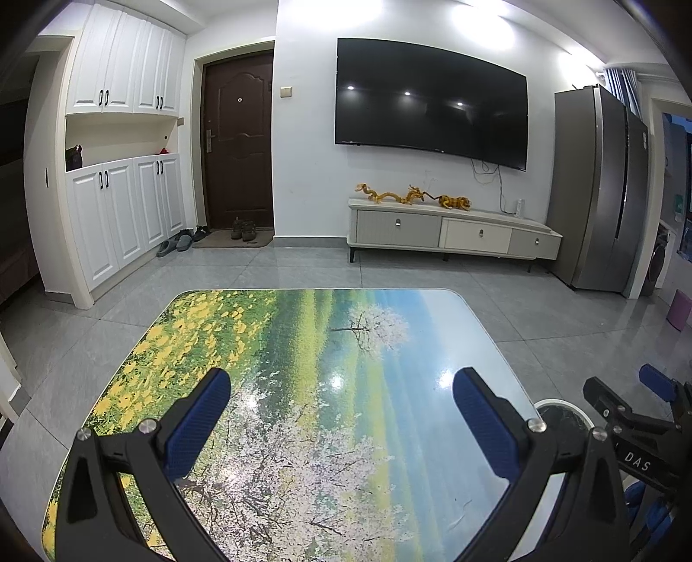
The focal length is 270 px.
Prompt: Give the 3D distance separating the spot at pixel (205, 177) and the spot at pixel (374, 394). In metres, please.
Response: 2.918

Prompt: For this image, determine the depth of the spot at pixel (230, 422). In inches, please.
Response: 9.8

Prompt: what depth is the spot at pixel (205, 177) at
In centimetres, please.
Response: 239.5

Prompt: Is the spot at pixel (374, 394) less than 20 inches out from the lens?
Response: Yep

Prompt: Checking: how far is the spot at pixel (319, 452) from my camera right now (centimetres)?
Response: 22.4

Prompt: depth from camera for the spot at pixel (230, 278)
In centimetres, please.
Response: 161.9

